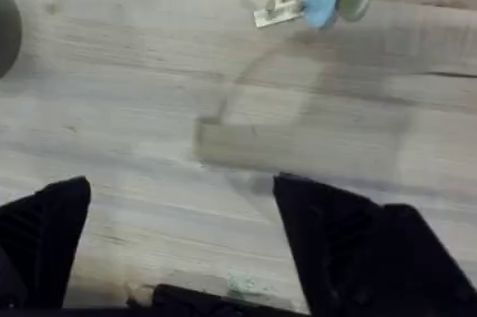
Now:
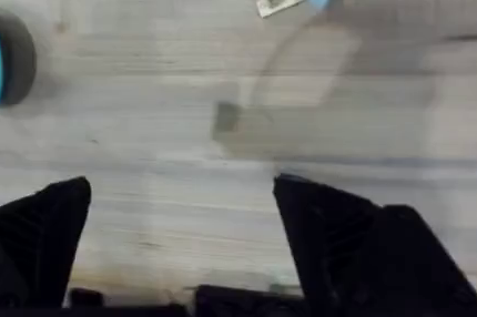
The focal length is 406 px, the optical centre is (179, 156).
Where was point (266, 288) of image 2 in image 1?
[225, 293]
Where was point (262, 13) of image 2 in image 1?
[258, 24]
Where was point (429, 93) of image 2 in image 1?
[403, 122]
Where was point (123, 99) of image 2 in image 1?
[107, 89]
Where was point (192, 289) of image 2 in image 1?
[151, 288]
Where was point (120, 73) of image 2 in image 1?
[107, 63]
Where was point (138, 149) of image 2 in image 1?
[115, 141]
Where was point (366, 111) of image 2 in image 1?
[343, 132]
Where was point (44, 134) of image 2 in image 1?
[20, 115]
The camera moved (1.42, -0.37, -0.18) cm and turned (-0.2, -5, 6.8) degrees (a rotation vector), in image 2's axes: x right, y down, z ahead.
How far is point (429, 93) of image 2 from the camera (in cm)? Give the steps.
In image 1: (403, 122)
Lens distortion: small
Without the rotation = (403, 122) rotated by (0.2, 5, -6.8) degrees = (446, 89)
Shift in x = 446 − 429 = 17 px
Pixels from centre = 446 − 179 = 267 px
Depth = (focal length × move right − pixels from centre × move ahead) / shift = (406 × 1.42 − 267 × (-0.18)) / 17 = (576.52 − (-48.06)) / 17 = 624.58 / 17 = 36.7 cm
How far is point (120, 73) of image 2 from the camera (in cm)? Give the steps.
In image 1: (107, 63)
Lens distortion: small
Without the rotation = (107, 63) rotated by (0.2, 5, -6.8) degrees = (133, 70)
Shift in x = 133 − 120 = 13 px
Pixels from centre = 133 − 179 = -46 px
Depth = (focal length × move right − pixels from centre × move ahead) / shift = (406 × 1.42 − (-46) × (-0.18)) / 13 = (576.52 − 8.28) / 13 = 568.24 / 13 = 43.7 cm
